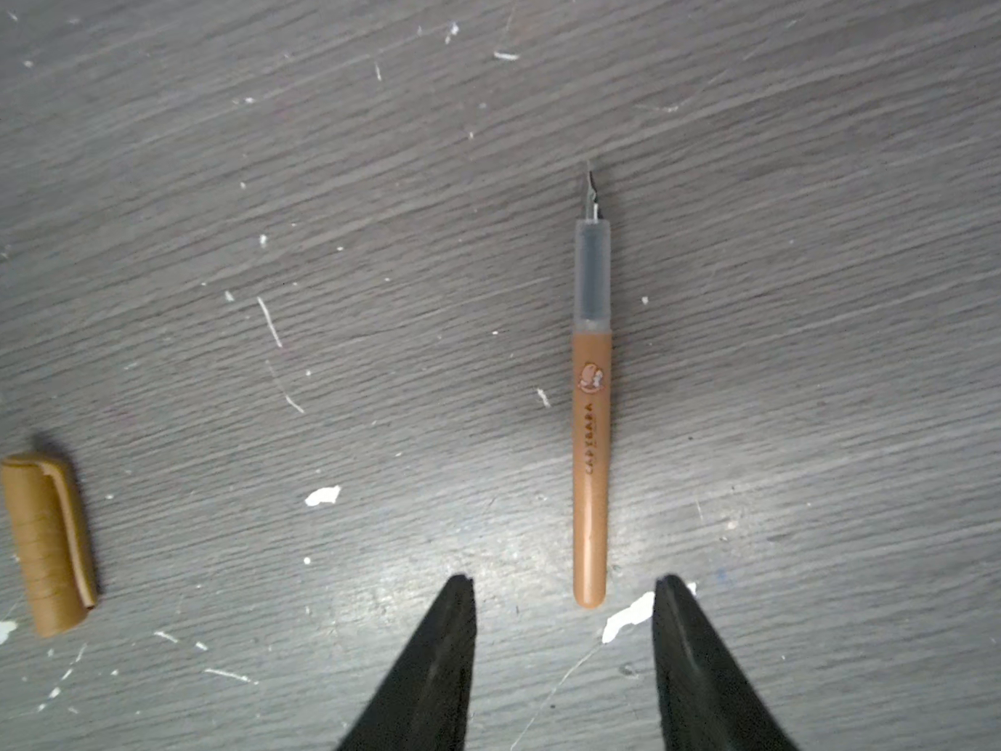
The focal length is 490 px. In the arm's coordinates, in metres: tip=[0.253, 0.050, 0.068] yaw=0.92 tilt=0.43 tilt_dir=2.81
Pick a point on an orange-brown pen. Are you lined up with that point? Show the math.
Orange-brown pen: at (591, 468)
Spot straight below the gripper: (586, 489)
Gap right in the image ≈ 0.002 m
Gap up in the image ≈ 0.006 m
Image right, in the arm's axes = (cos(yaw), sin(yaw)) = (cos(0.92), sin(0.92)) = (0.606, 0.796)
Image up, in the arm's axes = (-sin(yaw), cos(yaw)) = (-0.796, 0.606)
Move = gap right × image right + gap up × image up = 0.002 × (0.606, 0.796) + 0.006 × (-0.796, 0.606) = (-0.004, 0.005) m
Goal = tip + move = (0.253, 0.050) + (-0.004, 0.005) = (0.249, 0.055) m
Distance to move = √((-0.004)² + 0.005²) = 0.006 m
Lined up (within 0.02 m)? 0.006 < 0.02, so yes
